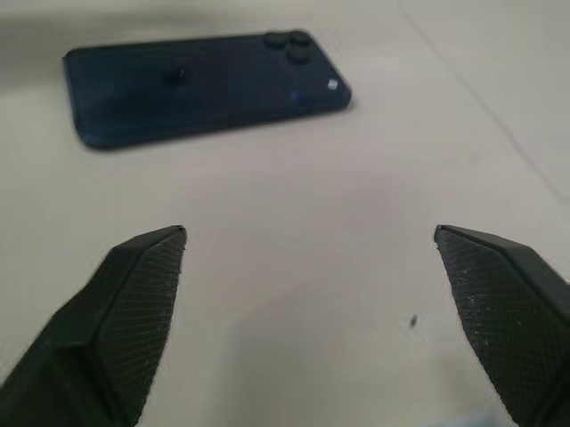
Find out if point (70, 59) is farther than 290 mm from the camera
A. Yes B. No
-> B
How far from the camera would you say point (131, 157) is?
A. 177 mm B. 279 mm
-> A
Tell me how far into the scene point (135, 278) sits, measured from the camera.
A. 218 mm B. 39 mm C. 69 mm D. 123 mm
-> C
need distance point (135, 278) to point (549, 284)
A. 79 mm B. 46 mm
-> A
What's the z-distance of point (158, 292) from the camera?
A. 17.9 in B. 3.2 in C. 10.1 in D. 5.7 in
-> B
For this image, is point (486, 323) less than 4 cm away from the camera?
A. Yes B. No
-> B
